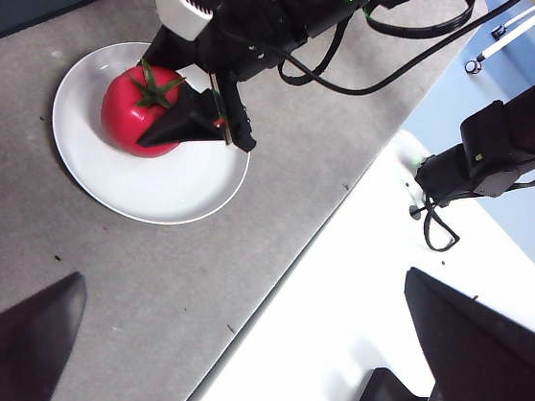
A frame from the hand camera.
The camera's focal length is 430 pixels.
Input: how far to strafe and how far to raise or lower to aim at the tomato
Use a full sentence.
Output: The lateral and vertical move bringing the gripper in line with the tomato is 9.1cm left and 0.6cm up.
Input: Going 40cm along the direction the fingers point: short of the plate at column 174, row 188 still? Reply YES or NO.
Output: NO.
Input: The plate, left of the hand or right of it? Use a full sentence.
Output: Measured against the claw, the plate lies left.
Input: Along the viewing direction, how far away is the tomato? Use a full sentence.
Output: The tomato lies at roughly 36.1cm from the camera.
